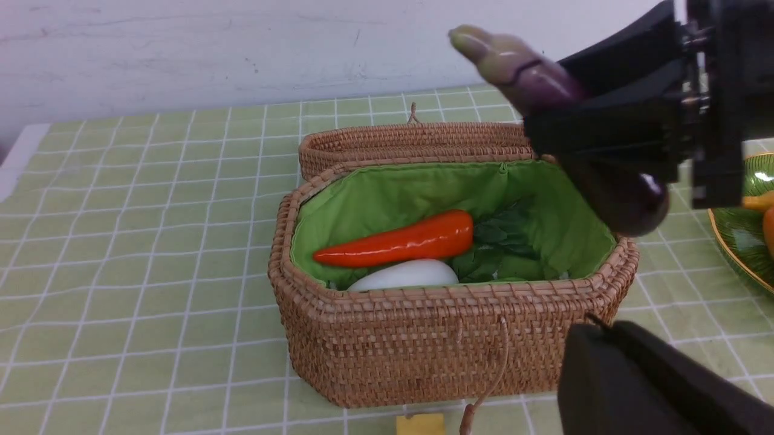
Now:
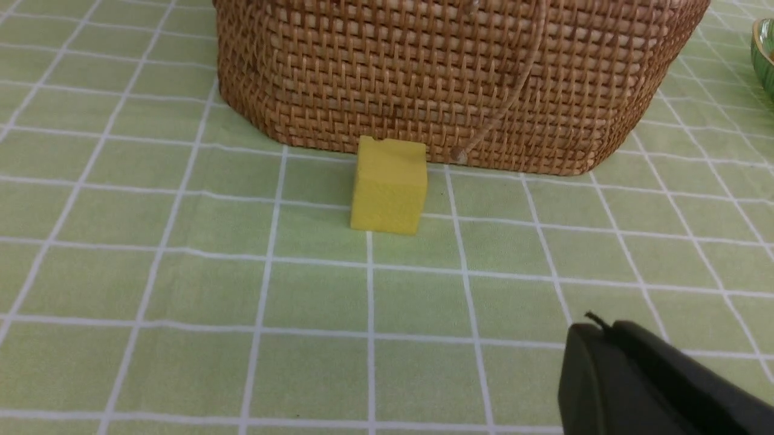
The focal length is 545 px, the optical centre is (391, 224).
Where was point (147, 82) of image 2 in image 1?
[242, 367]
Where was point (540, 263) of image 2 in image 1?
out of view
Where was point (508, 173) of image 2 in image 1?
[511, 397]
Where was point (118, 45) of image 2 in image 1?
[215, 331]
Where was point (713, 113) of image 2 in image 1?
[681, 280]
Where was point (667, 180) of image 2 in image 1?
hidden
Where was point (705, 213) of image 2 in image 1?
hidden
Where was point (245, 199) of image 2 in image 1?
out of view
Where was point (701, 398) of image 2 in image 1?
on the gripper
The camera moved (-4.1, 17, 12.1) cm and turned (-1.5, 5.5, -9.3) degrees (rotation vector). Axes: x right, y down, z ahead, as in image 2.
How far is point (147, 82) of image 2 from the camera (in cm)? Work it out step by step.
In image 1: (242, 367)
Lens distortion: small
Corrected for the turn = (242, 367) rotated by (1.5, -5.5, 9.3) degrees = (164, 326)
Parallax in y = 326 - 82 = 244 px
Pixels from centre = 326 - 224 = 102 px
Depth = (focal length × move down - pixels from centre × move ahead) / parallax = (545 × 17 - 102 × 12.1) / 244 = (9265 - 1234.2) / 244 = 8030.8 / 244 = 32.9 cm
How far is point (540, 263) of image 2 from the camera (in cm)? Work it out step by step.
In image 1: out of view, so can't triangulate
Depth by eye ≈ 28.2 cm
